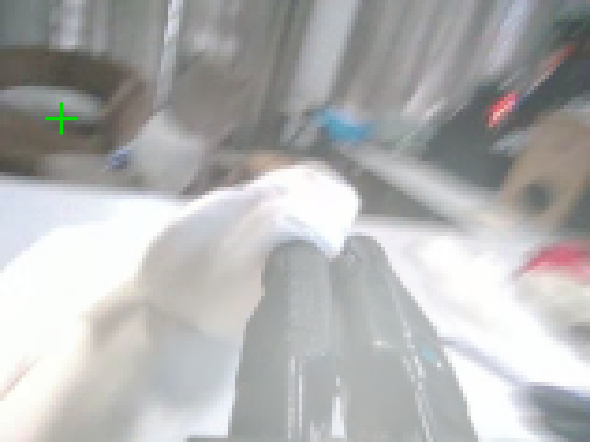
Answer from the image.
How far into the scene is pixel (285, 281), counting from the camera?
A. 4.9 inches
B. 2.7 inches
B.
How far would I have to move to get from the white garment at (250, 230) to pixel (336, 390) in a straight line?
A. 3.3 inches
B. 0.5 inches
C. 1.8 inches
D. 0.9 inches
C.
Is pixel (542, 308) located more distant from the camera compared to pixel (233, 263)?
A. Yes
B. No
A.
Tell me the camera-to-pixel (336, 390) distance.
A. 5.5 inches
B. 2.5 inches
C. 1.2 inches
B.
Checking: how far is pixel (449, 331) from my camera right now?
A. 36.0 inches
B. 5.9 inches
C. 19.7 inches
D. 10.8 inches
C.
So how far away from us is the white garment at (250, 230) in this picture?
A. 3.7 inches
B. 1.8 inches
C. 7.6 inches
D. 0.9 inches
A.
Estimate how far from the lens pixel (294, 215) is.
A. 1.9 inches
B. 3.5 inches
B.
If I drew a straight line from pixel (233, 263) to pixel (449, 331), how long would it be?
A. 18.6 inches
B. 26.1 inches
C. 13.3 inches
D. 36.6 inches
A.
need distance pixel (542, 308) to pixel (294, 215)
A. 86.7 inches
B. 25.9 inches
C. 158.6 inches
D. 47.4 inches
B.
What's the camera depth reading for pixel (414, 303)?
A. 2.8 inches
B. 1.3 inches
A.
